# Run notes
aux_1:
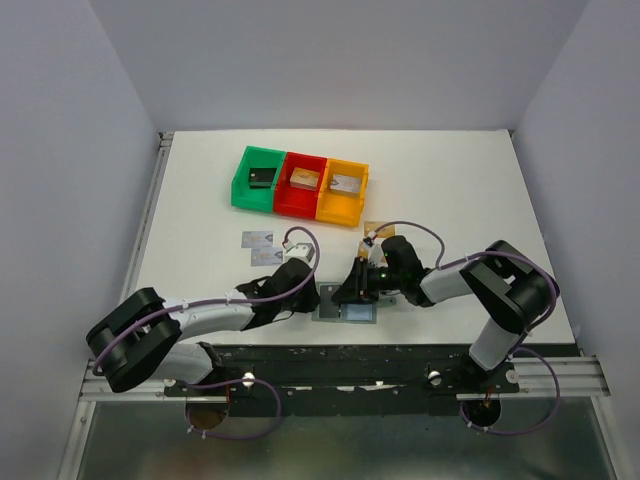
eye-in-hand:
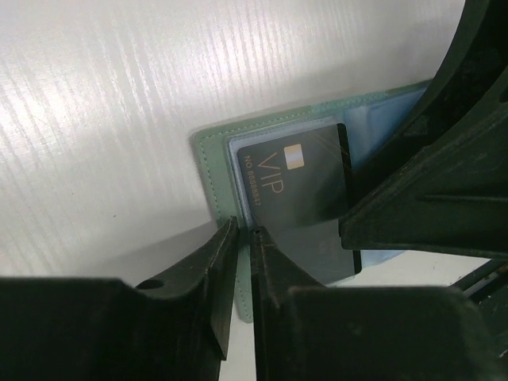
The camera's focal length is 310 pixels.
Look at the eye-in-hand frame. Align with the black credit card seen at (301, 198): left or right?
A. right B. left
A

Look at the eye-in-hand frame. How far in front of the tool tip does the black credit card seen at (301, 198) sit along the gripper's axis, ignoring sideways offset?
17 millimeters

